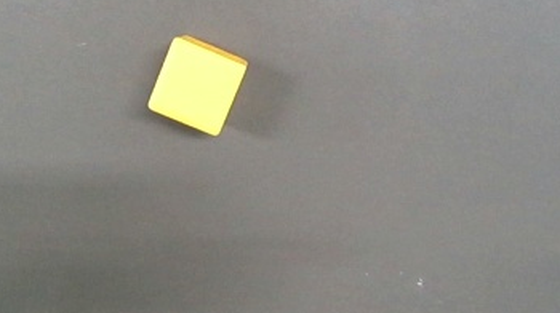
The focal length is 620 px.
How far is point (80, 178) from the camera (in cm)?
46.2
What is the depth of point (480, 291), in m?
0.477
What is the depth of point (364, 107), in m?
0.450
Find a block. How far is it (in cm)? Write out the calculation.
Position in the image: (197, 85)
Endpoints: (181, 124), (213, 47)
Apparent size = sqrt((213 - 181)^2 + (124 - 47)^2) = 83 px
Real size ≈ 5.4 cm
Distance = focal length * real size / apparent size = 620 * 5.4 / 83 = 40.3 cm
